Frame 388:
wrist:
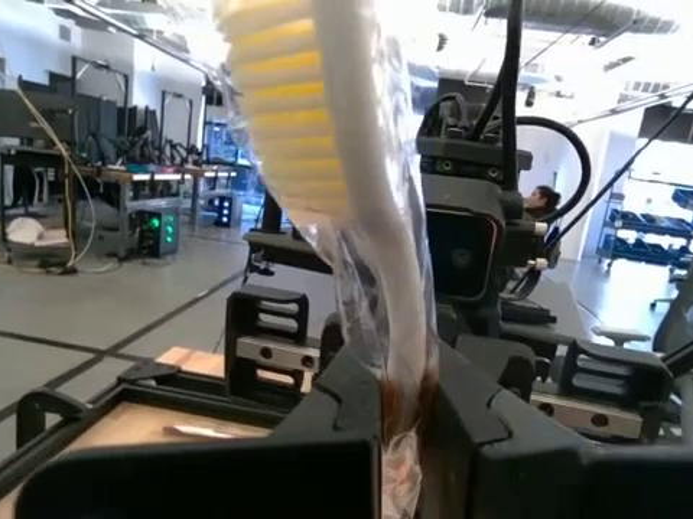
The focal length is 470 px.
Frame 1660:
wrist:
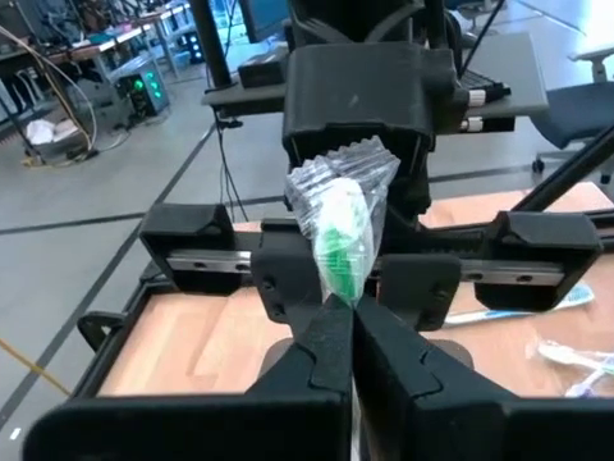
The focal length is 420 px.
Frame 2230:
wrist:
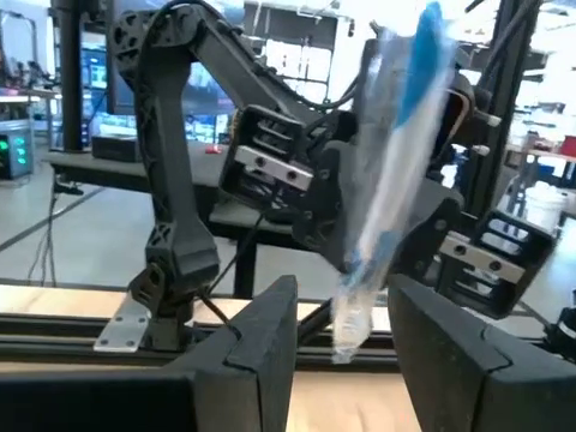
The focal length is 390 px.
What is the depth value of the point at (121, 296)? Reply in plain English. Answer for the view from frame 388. The depth is 3.50 m.
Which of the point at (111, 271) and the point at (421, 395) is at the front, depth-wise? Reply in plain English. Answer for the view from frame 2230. Going with the point at (421, 395).
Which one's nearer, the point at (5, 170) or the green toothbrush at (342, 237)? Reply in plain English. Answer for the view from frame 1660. That would be the green toothbrush at (342, 237).
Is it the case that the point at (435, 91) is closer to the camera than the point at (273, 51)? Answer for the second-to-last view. Yep
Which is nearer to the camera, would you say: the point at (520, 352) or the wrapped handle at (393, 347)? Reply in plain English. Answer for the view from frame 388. It looks like the wrapped handle at (393, 347) is nearer.
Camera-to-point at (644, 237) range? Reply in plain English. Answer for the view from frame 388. Estimated at 4.52 m.
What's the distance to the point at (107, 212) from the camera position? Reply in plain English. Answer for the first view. Close to 4.58 m.
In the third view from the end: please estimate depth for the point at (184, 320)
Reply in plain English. The camera is 3.22 m from the point at (184, 320).
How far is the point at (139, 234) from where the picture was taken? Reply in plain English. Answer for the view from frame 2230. Approximately 3.16 m.
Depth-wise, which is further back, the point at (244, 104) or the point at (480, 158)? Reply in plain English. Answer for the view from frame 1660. Looks like the point at (480, 158).
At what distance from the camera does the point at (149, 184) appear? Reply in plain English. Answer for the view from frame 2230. Looks like 0.46 m.
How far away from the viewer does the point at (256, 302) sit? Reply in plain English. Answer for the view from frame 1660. 0.60 m from the camera.
